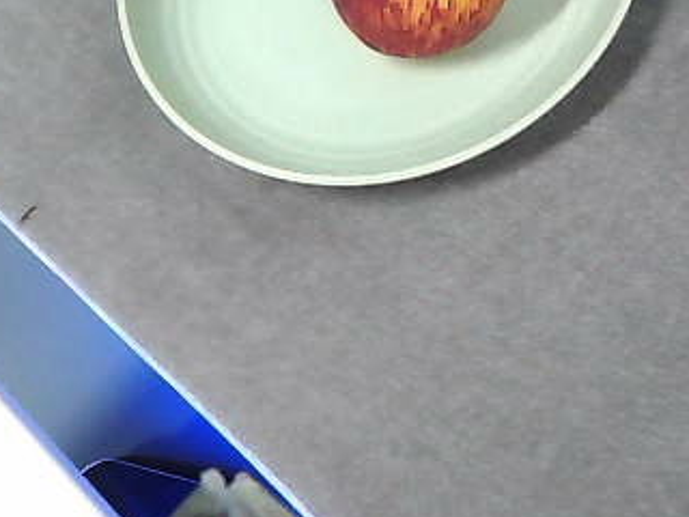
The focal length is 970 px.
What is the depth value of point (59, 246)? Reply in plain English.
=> From the lens, point (59, 246) is about 38.4 cm away.
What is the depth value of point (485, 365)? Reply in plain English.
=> From the lens, point (485, 365) is about 34.6 cm away.
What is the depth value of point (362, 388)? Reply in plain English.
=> From the lens, point (362, 388) is about 34.9 cm away.
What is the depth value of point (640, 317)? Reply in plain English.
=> From the lens, point (640, 317) is about 34.5 cm away.
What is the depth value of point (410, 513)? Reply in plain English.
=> From the lens, point (410, 513) is about 33.1 cm away.
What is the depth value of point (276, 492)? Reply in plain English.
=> From the lens, point (276, 492) is about 35.3 cm away.
